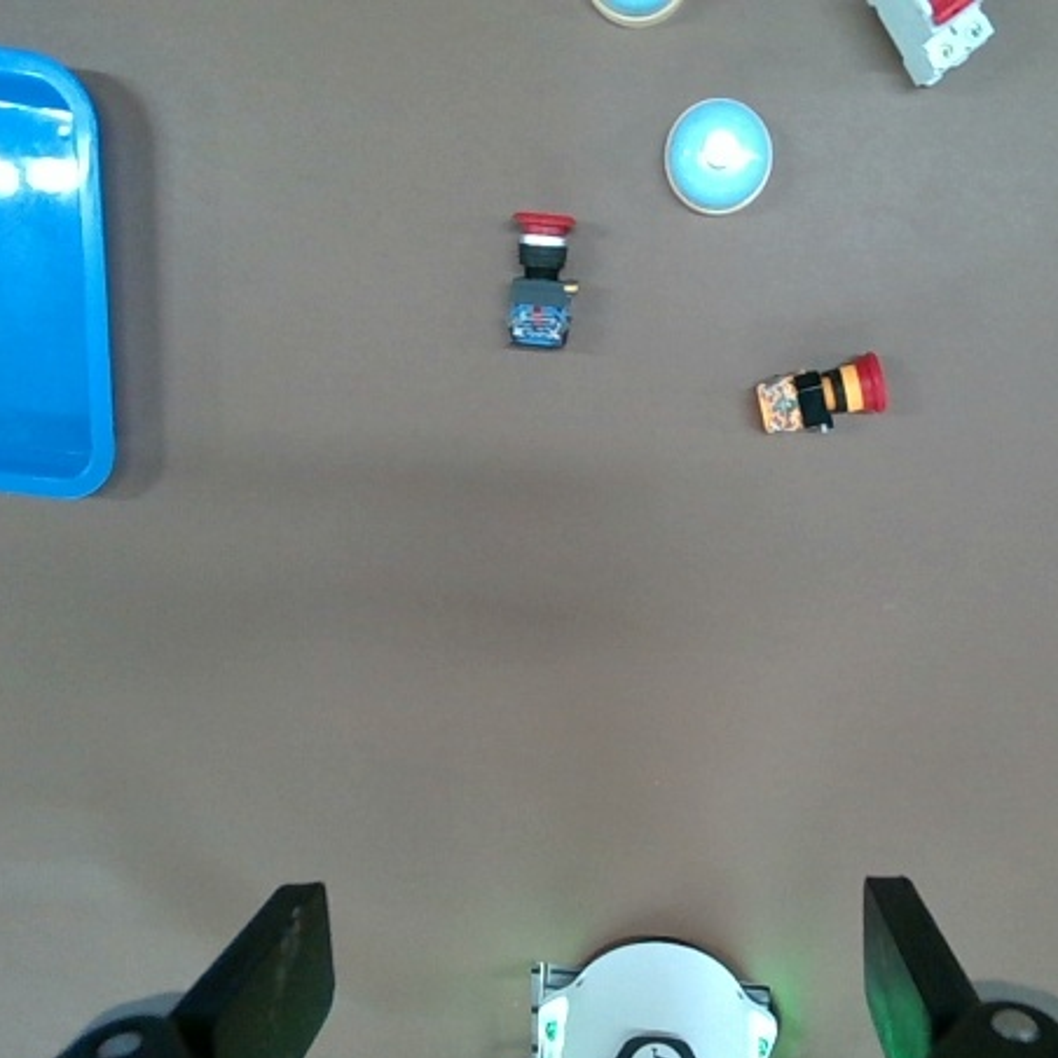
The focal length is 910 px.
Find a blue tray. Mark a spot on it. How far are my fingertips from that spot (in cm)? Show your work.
Where the fingertips would meet: at (596, 895), depth ≈ 16.4 cm
Blue tray: at (8, 408), depth ≈ 60.0 cm
Ahead = object depth − fingertip depth = 60.0 − 16.4 = 43.6 cm
Right of the fingertips ≈ -42.3 cm
Down from the fingertips ≈ -16.5 cm
Total distance = √(ahead² + right² + down²) = √(43.6² + (-42.3)² + (-16.5)²) = 62.9 cm
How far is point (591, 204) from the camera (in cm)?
55.7
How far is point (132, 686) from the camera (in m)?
0.657
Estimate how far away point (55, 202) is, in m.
0.563
